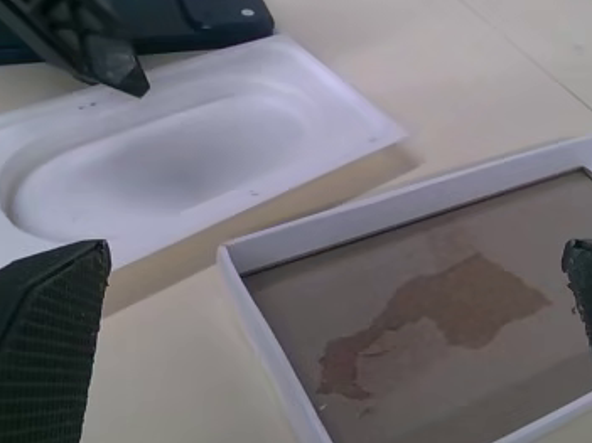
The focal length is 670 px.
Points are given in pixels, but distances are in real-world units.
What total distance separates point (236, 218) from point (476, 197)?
0.10 metres

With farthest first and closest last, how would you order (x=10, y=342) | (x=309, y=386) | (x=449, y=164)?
(x=449, y=164)
(x=309, y=386)
(x=10, y=342)

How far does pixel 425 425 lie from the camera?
19.8 centimetres

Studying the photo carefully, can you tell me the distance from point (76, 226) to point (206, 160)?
0.06m

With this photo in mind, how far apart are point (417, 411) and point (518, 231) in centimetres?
9.4

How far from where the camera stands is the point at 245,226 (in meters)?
0.24

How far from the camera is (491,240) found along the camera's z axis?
0.26 meters

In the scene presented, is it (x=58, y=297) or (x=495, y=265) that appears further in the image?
(x=495, y=265)

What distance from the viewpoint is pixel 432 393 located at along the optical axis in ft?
0.68

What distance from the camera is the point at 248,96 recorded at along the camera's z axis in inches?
11.73

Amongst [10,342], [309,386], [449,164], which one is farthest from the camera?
[449,164]

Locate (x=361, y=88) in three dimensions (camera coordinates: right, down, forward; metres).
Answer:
(0.031, -0.063, 0.313)

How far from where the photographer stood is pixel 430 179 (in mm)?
274

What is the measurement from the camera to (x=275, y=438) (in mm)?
191

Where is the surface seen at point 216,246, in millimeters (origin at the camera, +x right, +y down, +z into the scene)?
(-28, 9, 235)

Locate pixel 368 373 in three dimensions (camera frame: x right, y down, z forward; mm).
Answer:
(23, 47, 208)

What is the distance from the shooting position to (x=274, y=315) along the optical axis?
219 millimetres

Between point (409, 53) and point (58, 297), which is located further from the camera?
point (409, 53)

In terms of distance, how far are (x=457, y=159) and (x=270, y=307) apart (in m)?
0.12

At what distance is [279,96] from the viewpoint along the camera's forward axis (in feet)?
0.98

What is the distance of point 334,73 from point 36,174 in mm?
147

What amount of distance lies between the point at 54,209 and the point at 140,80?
0.210 feet
